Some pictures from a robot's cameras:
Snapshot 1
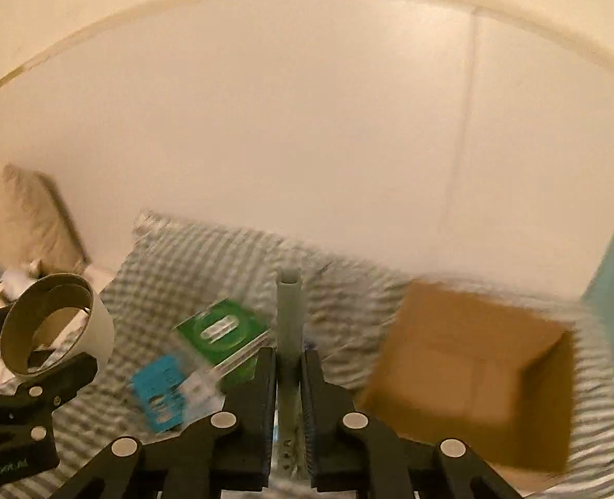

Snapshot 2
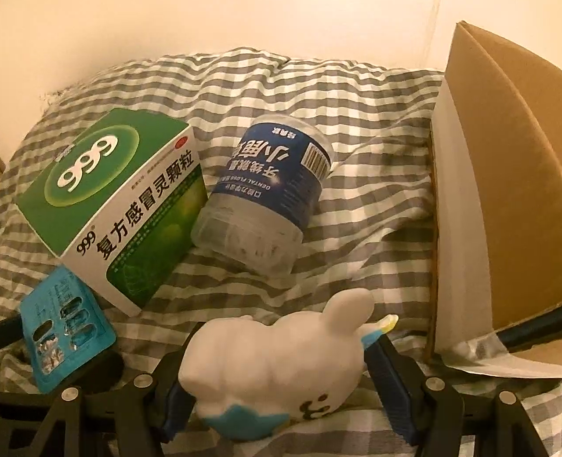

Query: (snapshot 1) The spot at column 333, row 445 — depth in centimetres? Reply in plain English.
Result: Somewhere near 6.6 centimetres.
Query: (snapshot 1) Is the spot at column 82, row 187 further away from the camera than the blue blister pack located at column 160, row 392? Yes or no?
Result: Yes
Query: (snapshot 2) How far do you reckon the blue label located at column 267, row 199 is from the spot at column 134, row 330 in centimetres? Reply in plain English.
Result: About 10.3 centimetres apart.
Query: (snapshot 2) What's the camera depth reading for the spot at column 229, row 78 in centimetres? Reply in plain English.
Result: The spot at column 229, row 78 sits about 21.9 centimetres away.
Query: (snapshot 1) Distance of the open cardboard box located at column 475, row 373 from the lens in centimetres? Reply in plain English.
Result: 35.0 centimetres, roughly.
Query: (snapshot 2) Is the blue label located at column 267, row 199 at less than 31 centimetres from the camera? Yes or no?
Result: Yes
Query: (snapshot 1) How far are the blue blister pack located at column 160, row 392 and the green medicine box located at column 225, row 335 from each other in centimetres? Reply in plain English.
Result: Best guess: 11.7 centimetres.
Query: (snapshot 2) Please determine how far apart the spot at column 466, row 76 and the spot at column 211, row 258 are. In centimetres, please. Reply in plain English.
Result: Around 18.2 centimetres.
